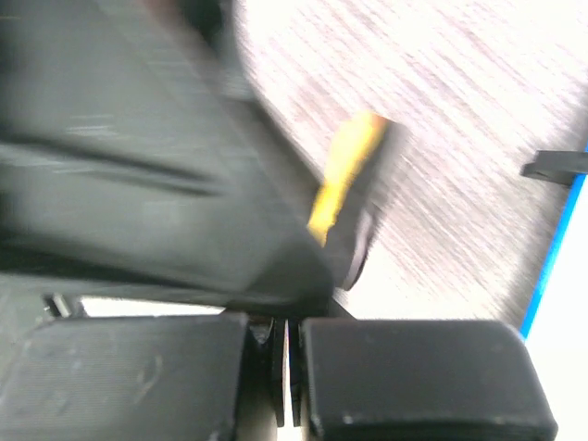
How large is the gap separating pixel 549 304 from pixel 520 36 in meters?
0.196

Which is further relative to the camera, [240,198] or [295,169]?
[295,169]

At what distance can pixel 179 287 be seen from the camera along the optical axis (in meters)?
0.073

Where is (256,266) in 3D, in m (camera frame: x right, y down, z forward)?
(-0.007, 0.009, 0.073)

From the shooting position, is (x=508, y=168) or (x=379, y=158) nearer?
(x=379, y=158)

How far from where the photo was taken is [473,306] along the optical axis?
26.4 cm

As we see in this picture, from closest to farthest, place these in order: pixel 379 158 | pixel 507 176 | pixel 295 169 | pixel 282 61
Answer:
pixel 379 158 → pixel 295 169 → pixel 507 176 → pixel 282 61

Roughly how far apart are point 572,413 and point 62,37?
331 mm

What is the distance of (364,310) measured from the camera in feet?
0.943

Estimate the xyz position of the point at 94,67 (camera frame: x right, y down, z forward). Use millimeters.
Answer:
(-34, -26, 62)

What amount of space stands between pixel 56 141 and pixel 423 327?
6.7 cm

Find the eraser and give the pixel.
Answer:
(355, 203)

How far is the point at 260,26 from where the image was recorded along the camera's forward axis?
331 mm

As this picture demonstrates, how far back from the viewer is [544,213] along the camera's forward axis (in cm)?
25.4

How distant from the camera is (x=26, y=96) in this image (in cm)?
6.2

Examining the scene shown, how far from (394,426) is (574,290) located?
0.287 meters

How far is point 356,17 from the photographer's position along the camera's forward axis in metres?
0.304

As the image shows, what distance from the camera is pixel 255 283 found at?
7.6cm
